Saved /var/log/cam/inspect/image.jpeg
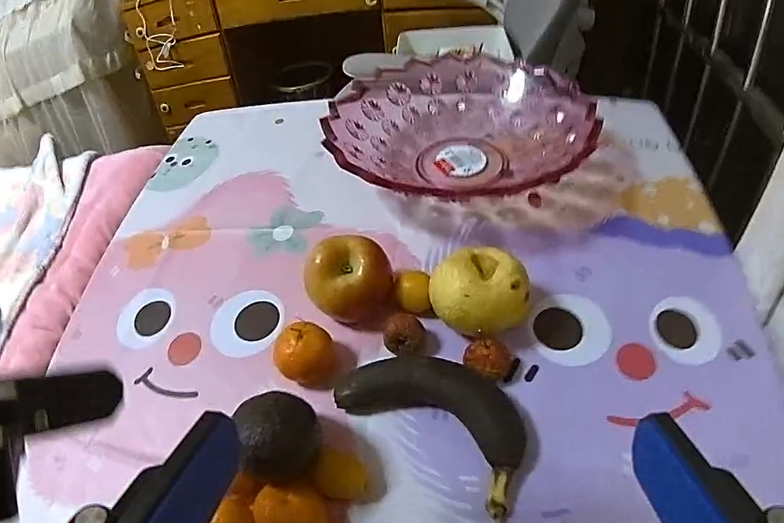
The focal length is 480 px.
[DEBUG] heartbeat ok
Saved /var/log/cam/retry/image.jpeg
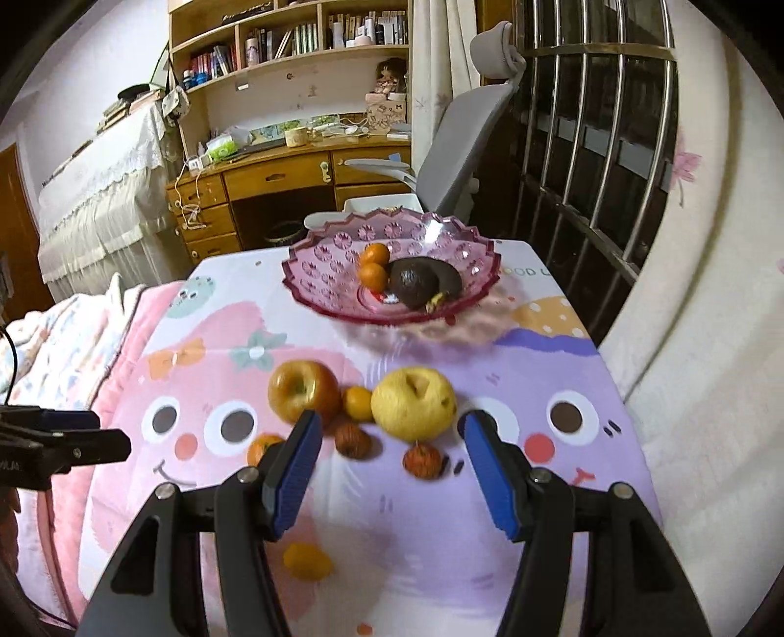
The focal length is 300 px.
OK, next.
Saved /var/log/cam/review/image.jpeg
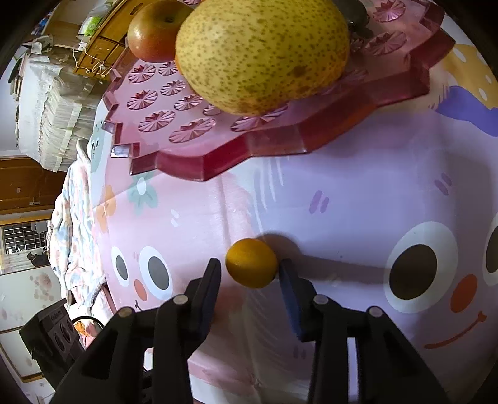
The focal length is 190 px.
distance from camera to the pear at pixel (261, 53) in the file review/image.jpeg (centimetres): 4.0
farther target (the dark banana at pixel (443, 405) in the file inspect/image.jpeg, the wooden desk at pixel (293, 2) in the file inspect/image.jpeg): wooden desk
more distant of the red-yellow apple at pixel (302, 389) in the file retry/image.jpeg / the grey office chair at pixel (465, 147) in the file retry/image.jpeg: grey office chair
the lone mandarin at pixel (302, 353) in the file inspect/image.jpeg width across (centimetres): 4.8
